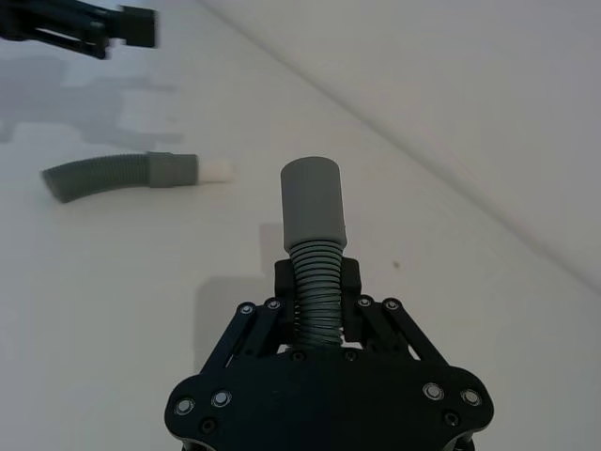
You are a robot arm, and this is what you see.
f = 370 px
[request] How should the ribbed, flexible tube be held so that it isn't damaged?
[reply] Grip it gently but firmly, without crushing or sharply kinking it.
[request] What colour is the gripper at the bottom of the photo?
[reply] The gripper is black.
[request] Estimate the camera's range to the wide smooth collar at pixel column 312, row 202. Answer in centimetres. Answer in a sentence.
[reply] Measured from the camera, the wide smooth collar at pixel column 312, row 202 is 16.8 centimetres away.
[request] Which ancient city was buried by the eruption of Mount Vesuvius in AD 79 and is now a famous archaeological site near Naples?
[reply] Pompeii
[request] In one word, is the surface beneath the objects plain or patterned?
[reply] Plain
